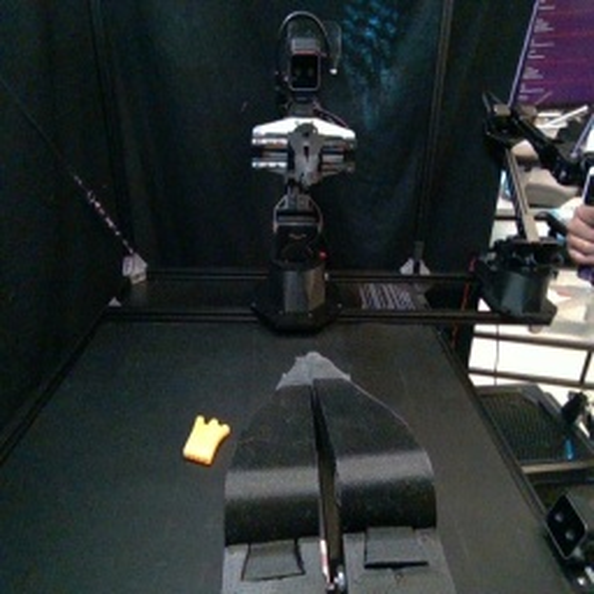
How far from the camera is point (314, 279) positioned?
771 millimetres

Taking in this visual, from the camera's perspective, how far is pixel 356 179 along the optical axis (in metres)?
1.00
